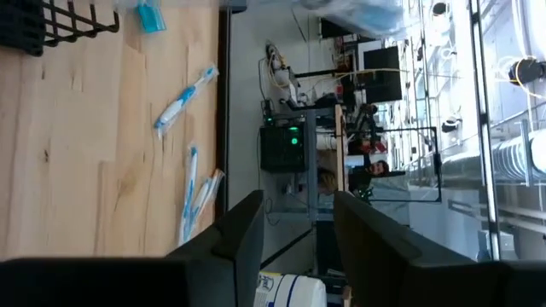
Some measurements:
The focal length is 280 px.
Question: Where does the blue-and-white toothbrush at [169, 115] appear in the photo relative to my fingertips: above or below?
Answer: above

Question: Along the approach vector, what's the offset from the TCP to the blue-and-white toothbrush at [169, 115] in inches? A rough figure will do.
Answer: 12 inches

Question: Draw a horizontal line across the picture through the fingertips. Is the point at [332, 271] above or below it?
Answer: below

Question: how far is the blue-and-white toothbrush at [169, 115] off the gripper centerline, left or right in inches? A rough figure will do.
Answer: left by 6 inches

